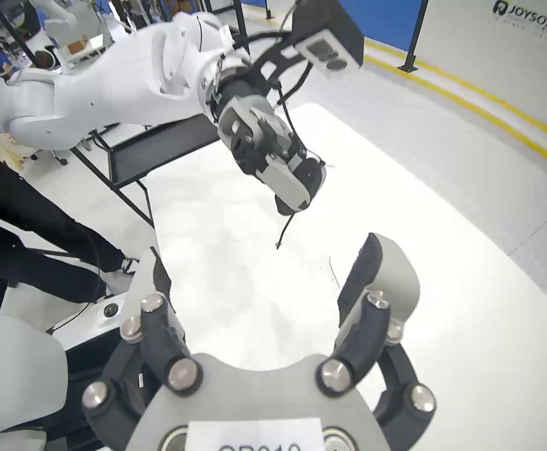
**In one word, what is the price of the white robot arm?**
Unknown

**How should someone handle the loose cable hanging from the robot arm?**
Keep it clear of the moving joints and avoid pulling on it.

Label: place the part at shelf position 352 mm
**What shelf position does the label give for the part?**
352 mm

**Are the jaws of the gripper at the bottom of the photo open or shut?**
The jaws are open, with a wide gap between them.

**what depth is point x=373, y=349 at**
about 6.6 cm

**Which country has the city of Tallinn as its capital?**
Tallinn is the capital of Estonia.

